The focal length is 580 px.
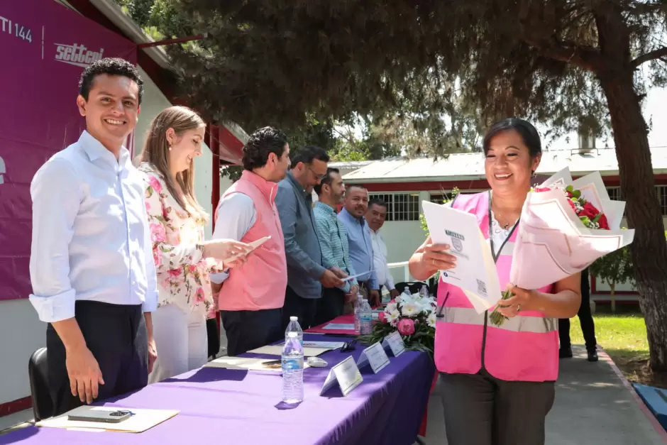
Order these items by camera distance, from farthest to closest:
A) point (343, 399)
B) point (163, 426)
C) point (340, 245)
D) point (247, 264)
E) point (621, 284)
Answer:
point (621, 284) → point (340, 245) → point (247, 264) → point (343, 399) → point (163, 426)

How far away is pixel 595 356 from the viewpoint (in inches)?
249

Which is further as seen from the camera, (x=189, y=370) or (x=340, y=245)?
(x=340, y=245)

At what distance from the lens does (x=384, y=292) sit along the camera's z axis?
5.82m

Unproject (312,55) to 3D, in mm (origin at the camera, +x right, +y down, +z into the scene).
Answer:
(-178, -1419, 4914)

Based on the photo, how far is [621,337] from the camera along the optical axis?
28.5ft

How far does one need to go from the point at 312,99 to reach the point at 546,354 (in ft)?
13.0

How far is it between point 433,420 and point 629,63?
13.8 ft

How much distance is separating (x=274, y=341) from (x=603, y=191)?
1699mm

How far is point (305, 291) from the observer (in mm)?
3564

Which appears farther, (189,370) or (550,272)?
(189,370)

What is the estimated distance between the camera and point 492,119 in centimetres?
647

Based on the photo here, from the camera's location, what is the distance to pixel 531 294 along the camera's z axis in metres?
1.64

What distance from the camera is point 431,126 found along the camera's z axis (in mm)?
7031

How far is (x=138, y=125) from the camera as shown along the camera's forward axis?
512cm

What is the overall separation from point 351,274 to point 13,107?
8.45 feet

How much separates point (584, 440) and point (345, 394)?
2.64 meters

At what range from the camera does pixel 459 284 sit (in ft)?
5.49

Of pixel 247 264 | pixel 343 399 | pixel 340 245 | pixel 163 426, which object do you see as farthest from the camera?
pixel 340 245

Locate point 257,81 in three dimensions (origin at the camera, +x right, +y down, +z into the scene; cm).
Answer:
(-70, -130, 535)

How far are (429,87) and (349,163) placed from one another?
1299 cm

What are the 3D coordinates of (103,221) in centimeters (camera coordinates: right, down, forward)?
(-67, 0, 167)

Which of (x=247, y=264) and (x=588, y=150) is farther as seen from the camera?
(x=588, y=150)
